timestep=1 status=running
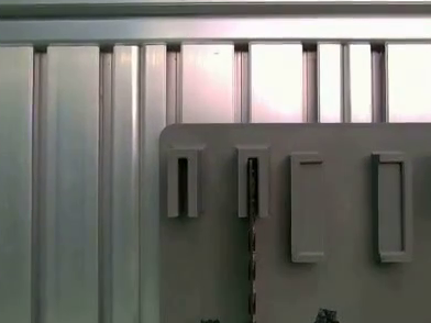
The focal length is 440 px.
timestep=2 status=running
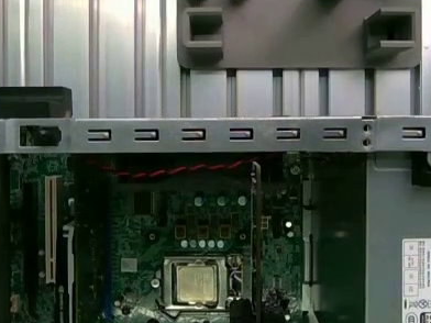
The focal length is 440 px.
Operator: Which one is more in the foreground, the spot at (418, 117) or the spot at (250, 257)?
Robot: The spot at (418, 117).
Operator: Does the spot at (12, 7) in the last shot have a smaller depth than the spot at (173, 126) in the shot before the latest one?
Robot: No.
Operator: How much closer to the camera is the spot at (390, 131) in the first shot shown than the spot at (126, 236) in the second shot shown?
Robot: 12.4 cm.
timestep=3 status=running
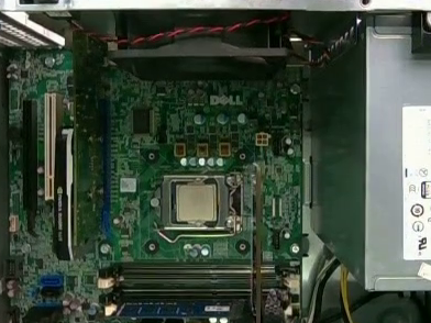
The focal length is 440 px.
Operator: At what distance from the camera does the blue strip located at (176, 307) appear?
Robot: About 35.0 cm.
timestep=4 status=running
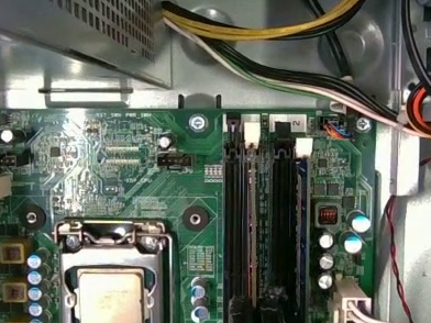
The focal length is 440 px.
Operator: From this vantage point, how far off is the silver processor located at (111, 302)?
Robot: About 19.8 cm.
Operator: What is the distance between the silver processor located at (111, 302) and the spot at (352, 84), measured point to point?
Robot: About 14.6 cm.
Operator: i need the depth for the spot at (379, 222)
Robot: About 20.1 cm.
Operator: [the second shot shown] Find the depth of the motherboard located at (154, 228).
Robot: About 36.4 cm.
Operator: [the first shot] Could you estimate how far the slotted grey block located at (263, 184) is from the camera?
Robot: About 22.8 cm.
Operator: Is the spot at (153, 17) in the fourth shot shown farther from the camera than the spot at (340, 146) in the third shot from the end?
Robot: No.
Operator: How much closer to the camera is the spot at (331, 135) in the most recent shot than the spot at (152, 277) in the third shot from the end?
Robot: 17.6 cm.
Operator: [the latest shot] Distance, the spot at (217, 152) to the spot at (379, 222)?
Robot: About 8.2 cm.
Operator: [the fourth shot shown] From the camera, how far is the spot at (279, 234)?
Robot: About 18.5 cm.
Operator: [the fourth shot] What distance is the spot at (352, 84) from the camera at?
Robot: About 19.3 cm.
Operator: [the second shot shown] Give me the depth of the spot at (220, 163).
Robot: About 35.0 cm.
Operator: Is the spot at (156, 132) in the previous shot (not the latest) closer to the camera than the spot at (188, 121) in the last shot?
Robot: No.
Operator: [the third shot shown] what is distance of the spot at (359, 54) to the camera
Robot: About 22.4 cm.
